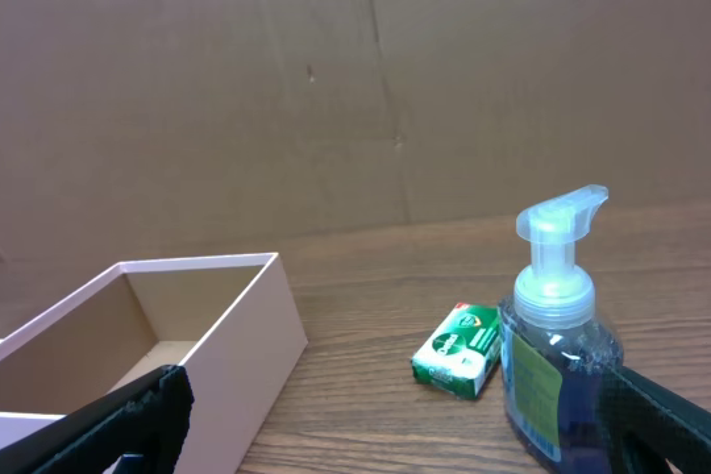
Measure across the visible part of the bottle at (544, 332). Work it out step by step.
True size ≈ 6.0 cm
Edges: (502, 334), (612, 329)
Size in the image = √((612 − 502)² + (334 − 329)²) = 110 px
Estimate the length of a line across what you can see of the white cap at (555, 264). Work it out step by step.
True size ≈ 7.0 cm
Edges: (548, 328), (564, 195)
Size in the image = √((564 − 548)² + (328 − 195)²) = 134 px
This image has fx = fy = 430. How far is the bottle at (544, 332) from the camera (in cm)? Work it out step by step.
Distance from the camera = focal length × true size / size in the image = 430 × 6.0 / 110 = 23.5 cm
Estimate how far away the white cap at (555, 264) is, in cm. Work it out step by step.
Distance from the camera = focal length × true size / size in the image = 430 × 7.0 / 134 = 22.5 cm
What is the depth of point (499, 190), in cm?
60.0
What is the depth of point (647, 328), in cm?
36.1
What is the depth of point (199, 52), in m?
0.582
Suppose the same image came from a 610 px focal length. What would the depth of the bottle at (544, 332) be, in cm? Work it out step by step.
Distance from the camera = focal length × true size / size in the image = 610 × 6.0 / 110 = 33.3 cm
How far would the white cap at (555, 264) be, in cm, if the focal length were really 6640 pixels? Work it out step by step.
Distance from the camera = focal length × true size / size in the image = 6640 × 7.0 / 134 = 346.9 cm
